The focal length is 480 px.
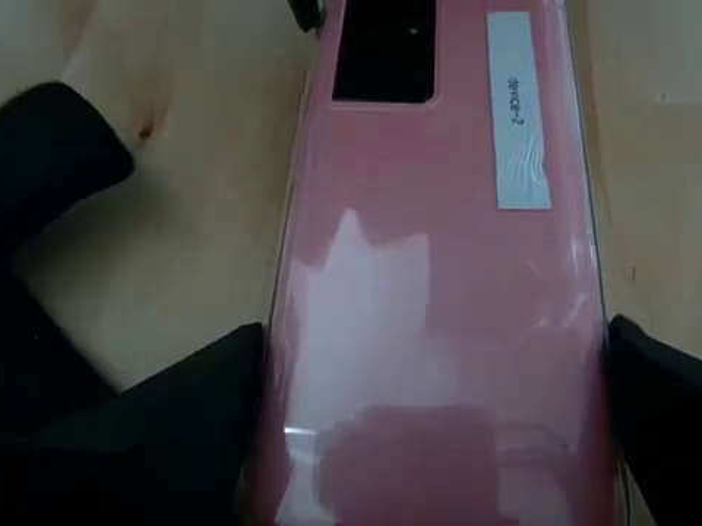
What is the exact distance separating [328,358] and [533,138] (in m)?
0.07

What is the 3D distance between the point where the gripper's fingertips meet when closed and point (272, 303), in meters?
0.04

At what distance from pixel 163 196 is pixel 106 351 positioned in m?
0.04

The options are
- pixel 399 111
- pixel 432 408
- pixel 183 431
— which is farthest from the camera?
pixel 399 111

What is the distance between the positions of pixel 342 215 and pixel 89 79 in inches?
4.09

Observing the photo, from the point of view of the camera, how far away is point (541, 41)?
4.84 inches

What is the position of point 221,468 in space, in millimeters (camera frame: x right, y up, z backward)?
(-22, -36, -83)

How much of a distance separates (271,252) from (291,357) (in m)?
0.03

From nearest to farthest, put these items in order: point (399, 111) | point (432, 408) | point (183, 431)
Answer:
1. point (183, 431)
2. point (432, 408)
3. point (399, 111)

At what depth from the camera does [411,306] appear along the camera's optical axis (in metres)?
0.10

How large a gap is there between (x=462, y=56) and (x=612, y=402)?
0.300ft

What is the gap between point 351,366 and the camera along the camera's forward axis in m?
0.10

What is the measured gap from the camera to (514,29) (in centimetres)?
12.5

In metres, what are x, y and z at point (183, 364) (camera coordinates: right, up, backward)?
(-0.029, -0.018, -0.084)

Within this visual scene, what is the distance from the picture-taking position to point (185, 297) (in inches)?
4.80

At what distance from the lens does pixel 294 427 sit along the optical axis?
9.4cm

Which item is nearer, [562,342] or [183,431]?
[183,431]

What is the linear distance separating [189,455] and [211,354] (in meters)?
0.02

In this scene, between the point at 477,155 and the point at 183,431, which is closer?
the point at 183,431

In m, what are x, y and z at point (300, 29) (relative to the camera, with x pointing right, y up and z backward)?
(-0.016, 0.074, -0.152)

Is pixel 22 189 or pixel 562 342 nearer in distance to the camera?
pixel 562 342

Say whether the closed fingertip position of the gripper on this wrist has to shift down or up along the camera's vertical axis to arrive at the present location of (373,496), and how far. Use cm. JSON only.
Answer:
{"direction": "down", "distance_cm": 2.5}

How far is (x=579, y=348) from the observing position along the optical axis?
94 mm

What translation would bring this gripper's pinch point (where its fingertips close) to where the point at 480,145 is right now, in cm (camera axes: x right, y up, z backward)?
(1.4, 4.7, -0.4)

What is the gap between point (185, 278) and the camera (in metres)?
0.12

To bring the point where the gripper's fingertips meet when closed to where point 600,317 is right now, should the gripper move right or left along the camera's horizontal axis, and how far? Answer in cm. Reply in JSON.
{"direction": "right", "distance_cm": 3.5}

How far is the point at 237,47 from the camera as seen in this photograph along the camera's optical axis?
15.3cm
